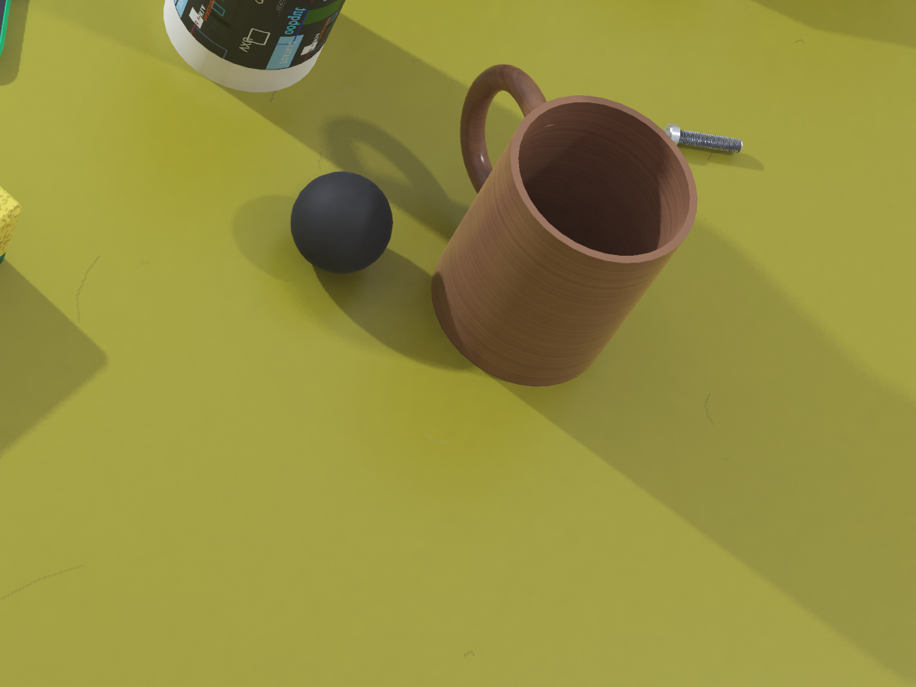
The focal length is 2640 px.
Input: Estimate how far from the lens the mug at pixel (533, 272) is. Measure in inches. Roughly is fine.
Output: 37 inches
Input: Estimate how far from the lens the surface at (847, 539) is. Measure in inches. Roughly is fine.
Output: 40 inches
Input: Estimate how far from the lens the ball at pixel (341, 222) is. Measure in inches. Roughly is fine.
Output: 38 inches
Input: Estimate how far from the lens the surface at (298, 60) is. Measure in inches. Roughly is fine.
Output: 40 inches
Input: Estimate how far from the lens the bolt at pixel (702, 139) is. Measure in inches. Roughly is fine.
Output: 43 inches
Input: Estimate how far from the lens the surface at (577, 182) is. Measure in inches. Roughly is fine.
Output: 40 inches
